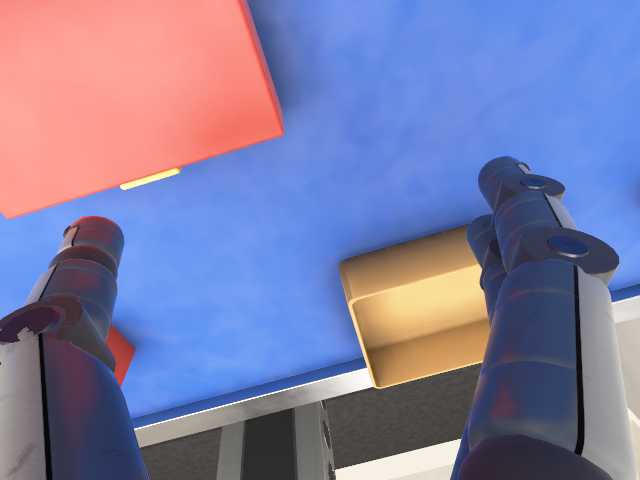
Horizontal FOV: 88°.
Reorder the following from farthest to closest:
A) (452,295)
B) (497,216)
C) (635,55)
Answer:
1. (452,295)
2. (635,55)
3. (497,216)

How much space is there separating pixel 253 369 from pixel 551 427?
359 mm

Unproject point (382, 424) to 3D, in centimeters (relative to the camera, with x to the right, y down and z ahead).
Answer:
(43.0, 127.1, 229.5)

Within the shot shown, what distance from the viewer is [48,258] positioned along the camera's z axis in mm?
256

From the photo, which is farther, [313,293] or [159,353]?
[159,353]

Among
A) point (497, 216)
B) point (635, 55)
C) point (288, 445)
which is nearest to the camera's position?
point (497, 216)

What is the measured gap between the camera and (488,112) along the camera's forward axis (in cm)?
23.1

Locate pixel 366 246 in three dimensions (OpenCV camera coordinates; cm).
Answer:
(4.0, 0.6, 28.5)

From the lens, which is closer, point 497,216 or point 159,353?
point 497,216

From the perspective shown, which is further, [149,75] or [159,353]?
[159,353]

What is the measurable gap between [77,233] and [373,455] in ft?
9.828

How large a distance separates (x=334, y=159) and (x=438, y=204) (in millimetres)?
96

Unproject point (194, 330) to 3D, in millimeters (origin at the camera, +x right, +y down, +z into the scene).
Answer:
(-120, 86, 318)

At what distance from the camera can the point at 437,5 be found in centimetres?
19.2

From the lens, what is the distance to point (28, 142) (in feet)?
0.530

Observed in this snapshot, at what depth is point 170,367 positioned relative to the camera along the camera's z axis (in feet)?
1.131

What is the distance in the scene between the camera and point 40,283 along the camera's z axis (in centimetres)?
8.9

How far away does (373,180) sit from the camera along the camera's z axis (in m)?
0.251

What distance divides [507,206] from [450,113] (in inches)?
6.34

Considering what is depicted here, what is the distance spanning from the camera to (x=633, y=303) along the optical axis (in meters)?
0.351

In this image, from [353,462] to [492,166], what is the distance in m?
3.036

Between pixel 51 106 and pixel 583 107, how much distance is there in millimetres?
324

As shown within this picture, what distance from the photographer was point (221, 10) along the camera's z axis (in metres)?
0.141
